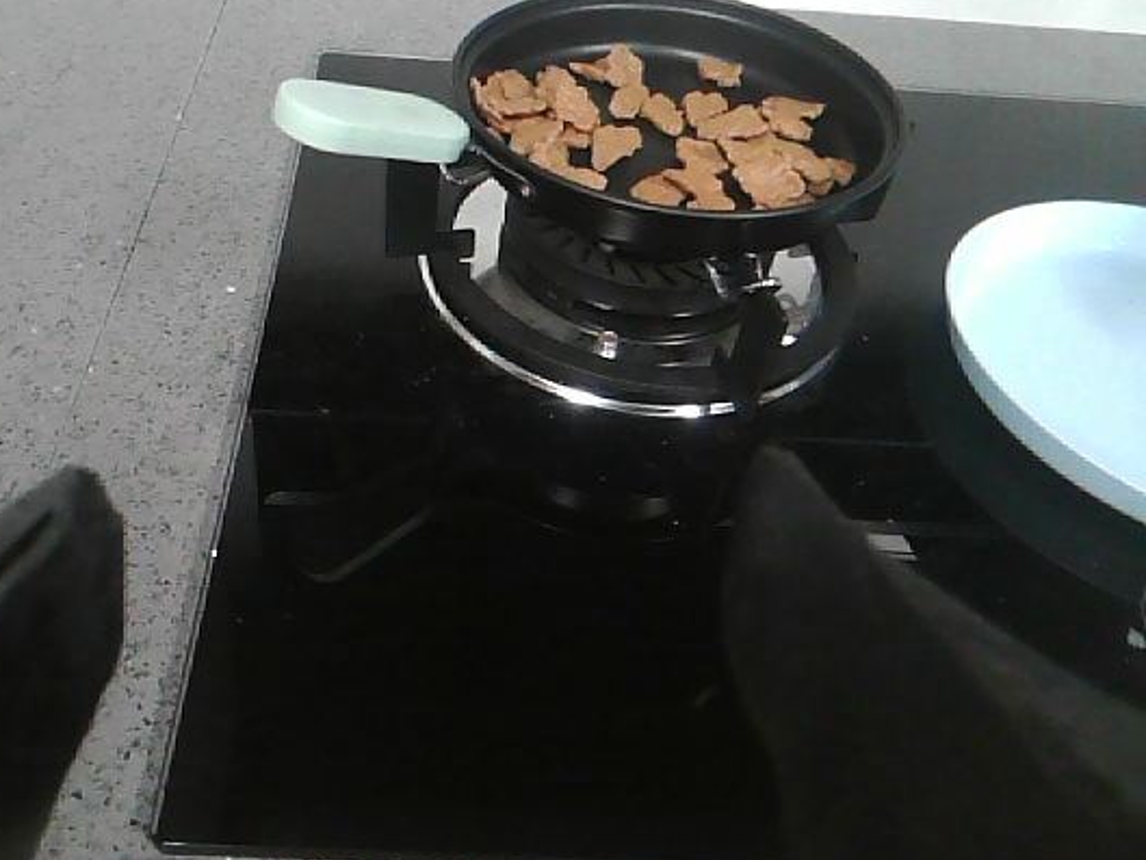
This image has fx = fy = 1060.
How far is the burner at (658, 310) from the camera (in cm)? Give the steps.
Actual size ~ 16.3 cm
Edge pixels: (423, 277), (838, 337)
Apparent size = sqrt((838 - 423)**2 + (337 - 277)**2) = 419 px
Distance from the camera = focal length * actual size / apparent size = 1060 * 16.3 / 419 = 41.2 cm
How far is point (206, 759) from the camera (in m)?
0.283
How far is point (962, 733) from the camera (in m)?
0.077
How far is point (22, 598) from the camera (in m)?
0.087
